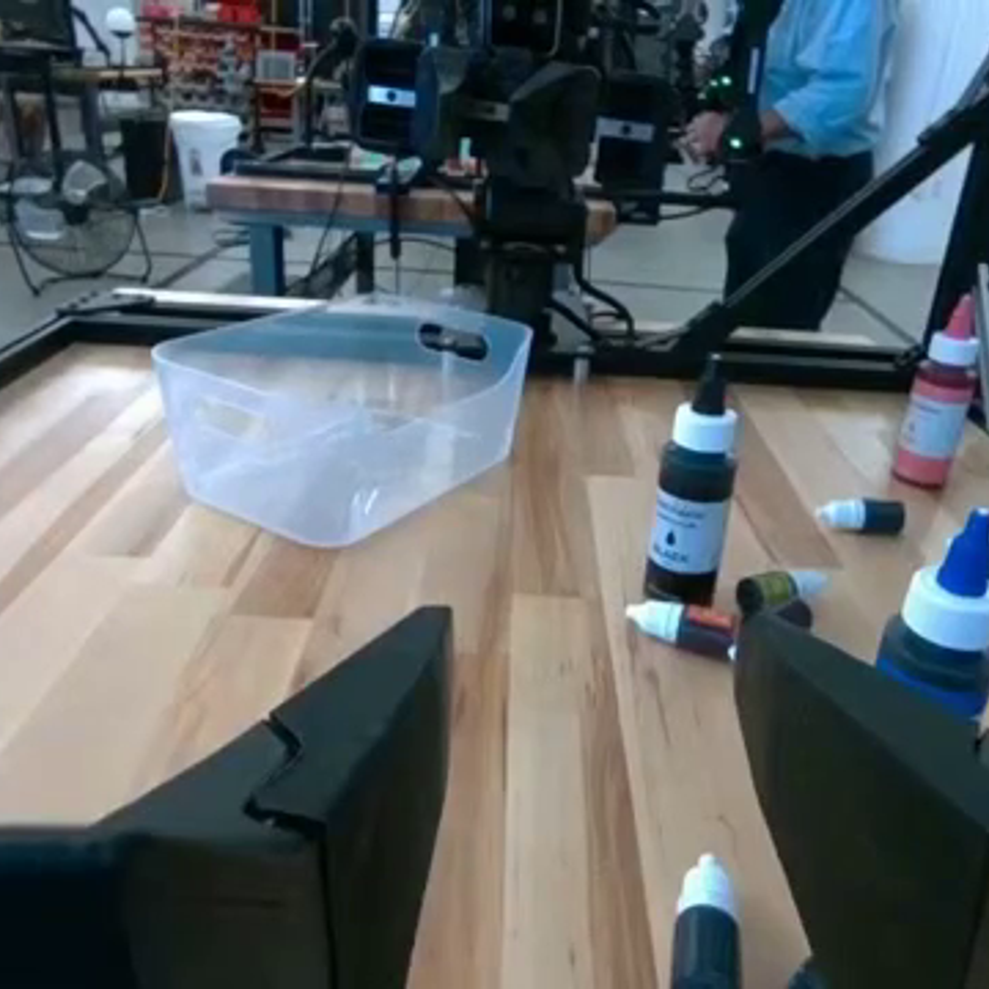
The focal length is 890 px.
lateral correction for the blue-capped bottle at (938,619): right
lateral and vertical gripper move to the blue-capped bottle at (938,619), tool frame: right by 11 cm, down by 6 cm
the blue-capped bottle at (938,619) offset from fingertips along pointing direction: 13 cm
